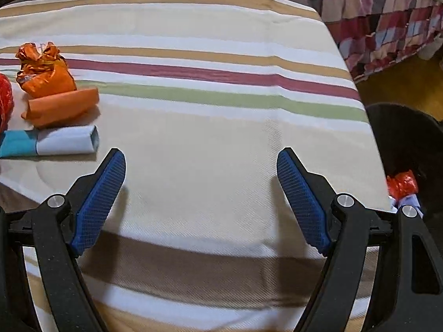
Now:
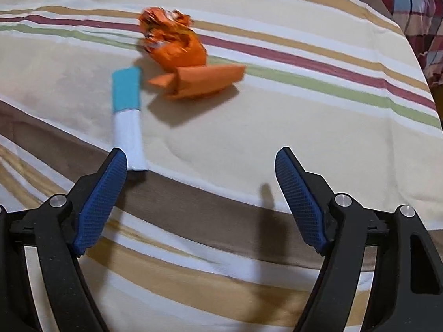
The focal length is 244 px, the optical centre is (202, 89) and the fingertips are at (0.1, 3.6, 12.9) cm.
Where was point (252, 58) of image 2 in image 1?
[121, 77]
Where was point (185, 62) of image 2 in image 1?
[48, 91]
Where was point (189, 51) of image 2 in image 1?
[50, 81]
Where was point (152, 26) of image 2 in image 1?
[24, 62]
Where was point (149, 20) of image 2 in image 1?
[21, 57]
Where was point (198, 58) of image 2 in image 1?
[65, 85]
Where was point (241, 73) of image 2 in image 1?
[96, 95]
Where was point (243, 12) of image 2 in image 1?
[125, 29]
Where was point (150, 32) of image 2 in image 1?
[22, 68]
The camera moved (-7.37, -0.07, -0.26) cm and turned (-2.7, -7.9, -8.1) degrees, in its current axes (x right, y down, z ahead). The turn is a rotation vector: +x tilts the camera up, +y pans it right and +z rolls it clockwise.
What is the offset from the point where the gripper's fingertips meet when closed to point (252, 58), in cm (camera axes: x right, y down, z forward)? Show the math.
Match in image 1: (121, 77)
Lens distortion: small
With the camera's turn undone = (121, 77) rotated by (2.7, 7.9, 8.1) degrees = (160, 57)
Shift in x = 160 - 252 = -92 px
Pixels from centre = 160 - 202 = -42 px
Depth = (focal length × move right - pixels from centre × move ahead) / shift = (244 × (-7.37) - (-42) × (-0.26)) / (-92) = (-1798.28 - 10.92) / (-92) = -1809.2 / (-92) = 19.7 cm
Right of the camera = (x - centre x) × depth / focal length = (252 - 202) × 19.7 / 244 = 4.0 cm
Down from the camera = (y - centre y) × depth / focal length = (58 - 89) × 19.7 / 244 = -2.5 cm
From the fingertips = (right, down, depth) - fingertips = (4.0, -2.5, 19.7) - (0.1, 3.6, 12.9) = (3.9, -6.1, 6.8) cm
Between the fingers? no
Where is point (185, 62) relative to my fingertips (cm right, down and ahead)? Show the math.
Match in image 1: (48, 91)
Lens distortion: too large to triangulate
Estimated depth ≈ 16.6 cm
Right of the camera = (x - centre x) × depth / focal length = (185 - 202) × 16.6 / 244 = -1.2 cm
Down from the camera = (y - centre y) × depth / focal length = (62 - 89) × 16.6 / 244 = -1.8 cm
From the fingertips = (right, down, depth) - fingertips = (-1.2, -1.8, 16.6) - (0.1, 3.6, 12.9) = (-1.3, -5.4, 3.7) cm
Between the fingers? no
